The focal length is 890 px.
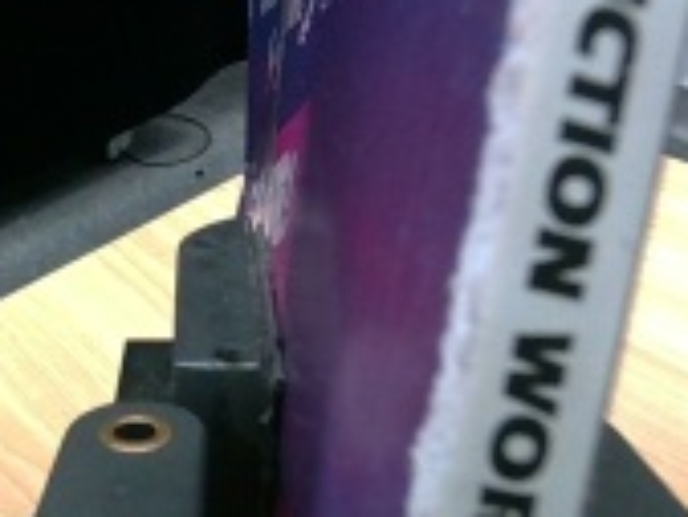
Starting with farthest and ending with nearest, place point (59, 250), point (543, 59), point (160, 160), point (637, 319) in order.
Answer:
point (160, 160)
point (59, 250)
point (637, 319)
point (543, 59)

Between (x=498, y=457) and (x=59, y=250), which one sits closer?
(x=498, y=457)

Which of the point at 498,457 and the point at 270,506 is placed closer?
the point at 498,457

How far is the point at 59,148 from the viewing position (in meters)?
1.492

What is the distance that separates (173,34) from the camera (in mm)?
1541

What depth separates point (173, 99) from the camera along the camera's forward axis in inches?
63.79

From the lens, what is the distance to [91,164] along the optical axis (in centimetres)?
176.4

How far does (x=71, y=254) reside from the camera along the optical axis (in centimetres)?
153.9

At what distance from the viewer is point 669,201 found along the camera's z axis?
0.449m

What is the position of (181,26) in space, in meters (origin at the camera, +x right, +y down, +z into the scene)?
(-0.292, -0.415, 1.548)

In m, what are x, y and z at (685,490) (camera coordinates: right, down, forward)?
(0.112, 0.077, 0.314)

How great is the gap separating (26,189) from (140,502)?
5.827ft

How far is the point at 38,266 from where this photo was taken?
151.6cm

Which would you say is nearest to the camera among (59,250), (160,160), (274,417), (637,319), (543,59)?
(543,59)

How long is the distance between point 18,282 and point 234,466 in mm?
1498

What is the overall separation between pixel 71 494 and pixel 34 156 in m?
1.503

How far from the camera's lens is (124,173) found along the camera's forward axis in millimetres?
1739

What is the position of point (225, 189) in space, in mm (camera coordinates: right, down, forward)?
(-67, -39, 491)

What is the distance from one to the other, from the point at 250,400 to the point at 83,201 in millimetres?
1669

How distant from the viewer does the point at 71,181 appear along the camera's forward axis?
172.5cm

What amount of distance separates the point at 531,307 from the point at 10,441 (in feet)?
1.118

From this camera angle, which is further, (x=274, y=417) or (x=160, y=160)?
(x=160, y=160)
